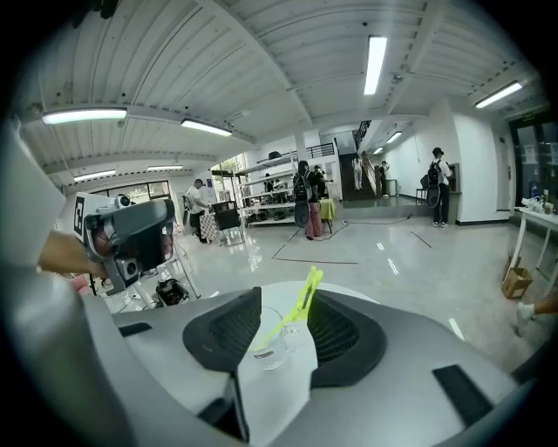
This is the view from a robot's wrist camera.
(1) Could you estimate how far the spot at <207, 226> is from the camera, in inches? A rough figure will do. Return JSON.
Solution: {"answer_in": 117}
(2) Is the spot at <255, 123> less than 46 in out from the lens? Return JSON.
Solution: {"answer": false}
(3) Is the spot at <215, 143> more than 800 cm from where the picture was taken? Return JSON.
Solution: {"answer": false}
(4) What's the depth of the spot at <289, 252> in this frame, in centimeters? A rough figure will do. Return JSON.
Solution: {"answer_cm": 232}
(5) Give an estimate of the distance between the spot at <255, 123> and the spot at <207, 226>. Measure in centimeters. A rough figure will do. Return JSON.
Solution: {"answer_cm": 290}
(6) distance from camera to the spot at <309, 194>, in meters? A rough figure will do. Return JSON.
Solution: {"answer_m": 2.22}
